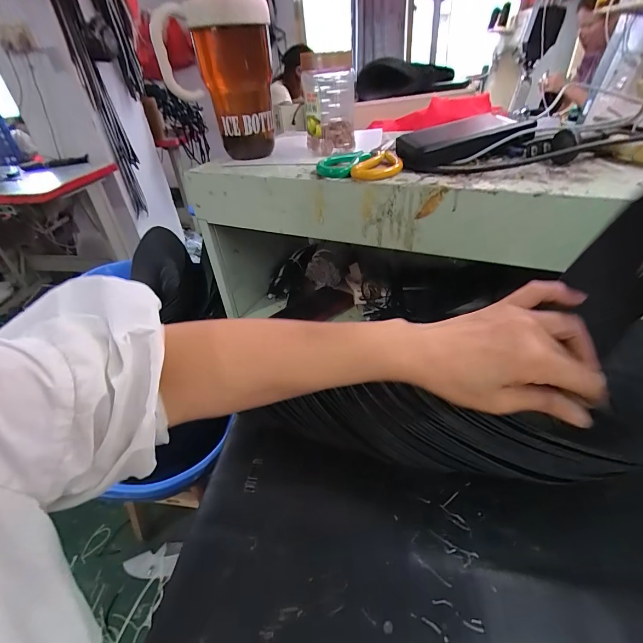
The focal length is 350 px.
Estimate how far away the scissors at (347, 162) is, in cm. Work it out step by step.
Edges: (317, 176), (398, 157)
Real span across the line of sight ≈ 10.8 cm
Span in pixels = sqrt((398 - 317)^2 + (176 - 157)^2) = 83 px
Depth = focal length * real span / span in pixels = 350 * 10.8 / 83 = 45.5 cm
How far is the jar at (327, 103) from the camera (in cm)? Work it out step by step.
Edges: (324, 52), (334, 153)
Real span across the line of sight ≈ 14.8 cm
Span in pixels = sqrt((334 - 324)^2 + (153 - 52)^2) = 101 px
Depth = focal length * real span / span in pixels = 350 * 14.8 / 101 = 51.3 cm
